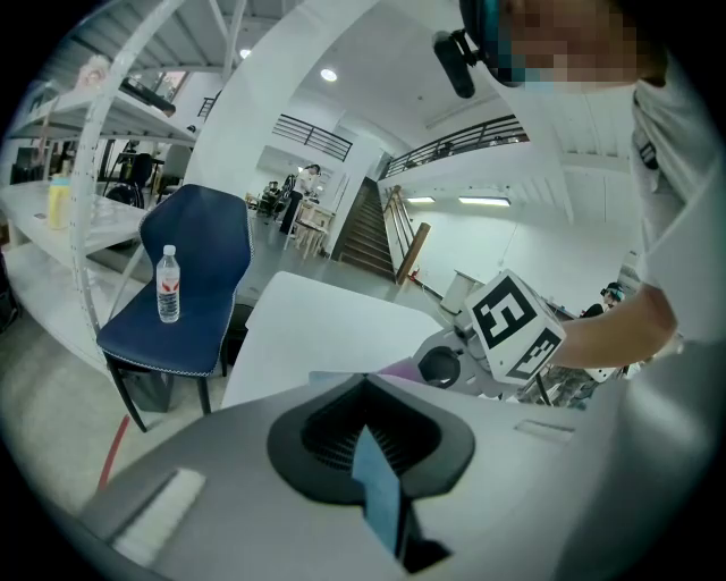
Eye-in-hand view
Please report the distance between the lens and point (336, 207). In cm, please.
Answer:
293.5cm
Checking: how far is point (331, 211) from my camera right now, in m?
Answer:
2.774m
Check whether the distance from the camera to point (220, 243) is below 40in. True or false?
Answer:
true
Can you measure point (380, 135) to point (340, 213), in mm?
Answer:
4516mm
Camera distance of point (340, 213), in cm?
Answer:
269.6cm
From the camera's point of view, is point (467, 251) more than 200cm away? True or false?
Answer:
true
